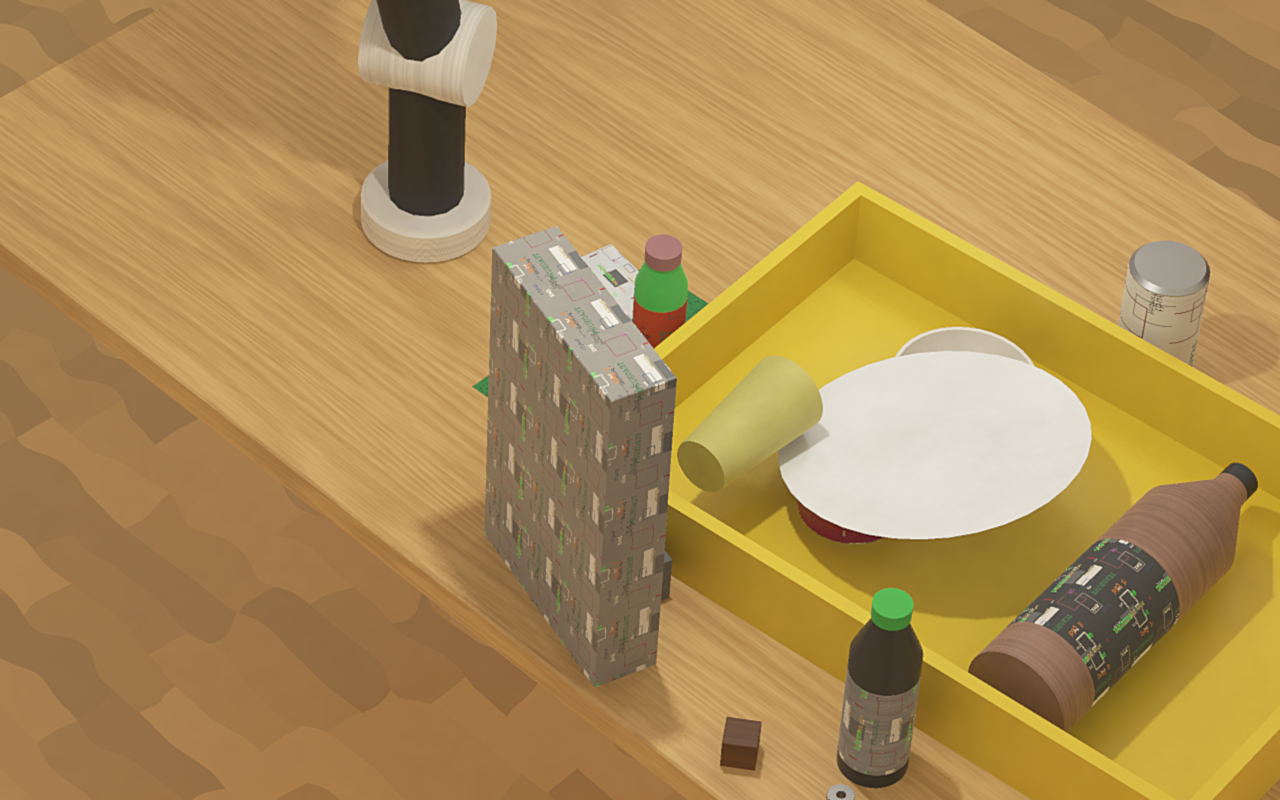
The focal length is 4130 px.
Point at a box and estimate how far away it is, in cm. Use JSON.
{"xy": [577, 454], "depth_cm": 302.0}
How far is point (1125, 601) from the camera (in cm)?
311.8
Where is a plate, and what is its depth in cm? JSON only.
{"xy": [938, 445], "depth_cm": 326.9}
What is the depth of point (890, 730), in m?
3.04
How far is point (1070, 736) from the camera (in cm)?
303.2
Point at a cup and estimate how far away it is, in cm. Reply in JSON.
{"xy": [751, 423], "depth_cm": 321.5}
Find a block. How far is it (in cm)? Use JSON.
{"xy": [740, 743], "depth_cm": 307.6}
